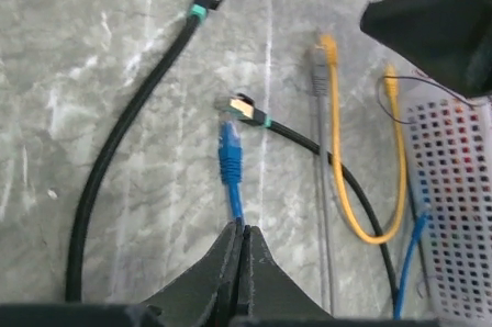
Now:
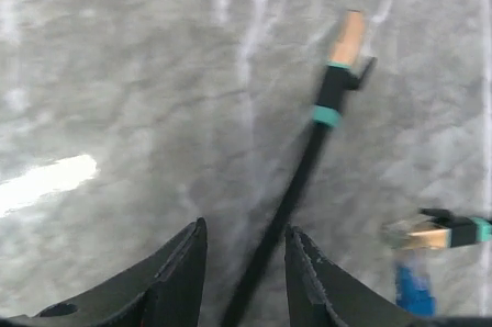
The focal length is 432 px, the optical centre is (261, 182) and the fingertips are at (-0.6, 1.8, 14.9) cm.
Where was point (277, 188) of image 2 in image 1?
[161, 46]
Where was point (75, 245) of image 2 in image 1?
[22, 12]
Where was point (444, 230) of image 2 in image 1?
[250, 107]
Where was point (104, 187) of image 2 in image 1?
out of view
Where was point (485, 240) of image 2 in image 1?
[267, 126]
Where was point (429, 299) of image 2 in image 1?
[239, 148]
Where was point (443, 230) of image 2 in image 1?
[250, 106]
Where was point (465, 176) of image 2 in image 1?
[256, 92]
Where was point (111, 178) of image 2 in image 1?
out of view
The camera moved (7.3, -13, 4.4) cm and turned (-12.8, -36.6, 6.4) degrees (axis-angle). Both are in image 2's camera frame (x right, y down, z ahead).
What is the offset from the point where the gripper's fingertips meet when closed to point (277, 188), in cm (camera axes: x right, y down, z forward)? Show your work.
Match in image 1: (161, 46)
Lens distortion: small
Corrected for the turn = (161, 46) rotated by (12.8, 36.6, -6.4) degrees = (430, -87)
Shift in y = -87 − 188 = -275 px
Pixels from centre = -87 − 182 = -269 px
Depth = (focal length × move down − pixels from centre × move ahead) / shift = (432 × (-13) − (-269) × 4.4) / (-275) = (-5616 − (-1183.6)) / (-275) = -4432.4 / (-275) = 16.1 cm
Right of the camera = (x − centre x) × depth / focal length = (277 − 261) × 16.1 / 432 = 0.6 cm
Down from the camera = (y − centre y) × depth / focal length = (188 − 182) × 16.1 / 432 = 0.2 cm
From the fingertips = (right, down, depth) − fingertips = (0.6, 0.2, 16.1) − (-0.6, 1.8, 14.9) = (1.2, -1.6, 1.2) cm
Between the fingers? no
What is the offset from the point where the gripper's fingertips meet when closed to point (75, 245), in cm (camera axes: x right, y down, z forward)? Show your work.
Match in image 1: (22, 12)
Lens distortion: small
Corrected for the turn = (22, 12) rotated by (12.8, 36.6, -6.4) degrees = (289, -67)
Shift in y = -67 − 245 = -312 px
Pixels from centre = -67 − 182 = -249 px
Depth = (focal length × move down − pixels from centre × move ahead) / shift = (432 × (-13) − (-249) × 4.4) / (-312) = (-5616 − (-1095.6)) / (-312) = -4520.4 / (-312) = 14.5 cm
Right of the camera = (x − centre x) × depth / focal length = (75 − 261) × 14.5 / 432 = -6.2 cm
Down from the camera = (y − centre y) × depth / focal length = (245 − 182) × 14.5 / 432 = 2.1 cm
From the fingertips = (right, down, depth) − fingertips = (-6.2, 2.1, 14.5) − (-0.6, 1.8, 14.9) = (-5.6, 0.3, -0.4) cm
Between the fingers? no
